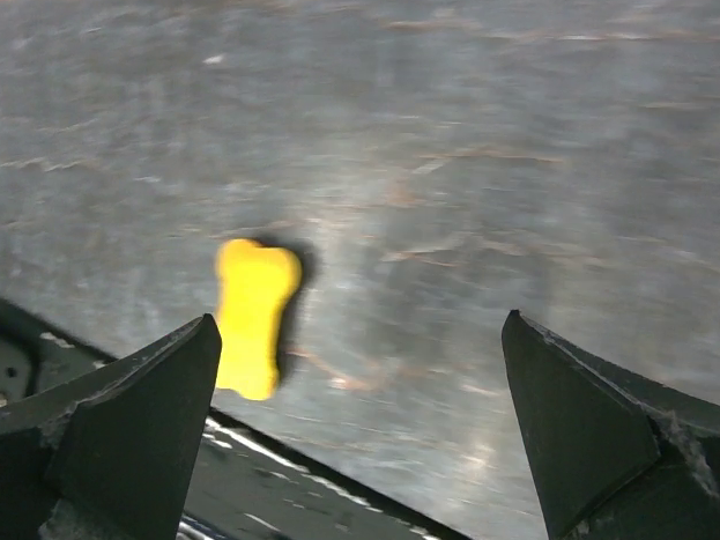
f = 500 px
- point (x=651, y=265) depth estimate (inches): 7.9
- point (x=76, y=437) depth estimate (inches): 3.0
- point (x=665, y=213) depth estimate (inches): 7.7
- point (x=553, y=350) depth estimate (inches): 4.4
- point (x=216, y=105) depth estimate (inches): 9.2
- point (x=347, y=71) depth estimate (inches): 8.6
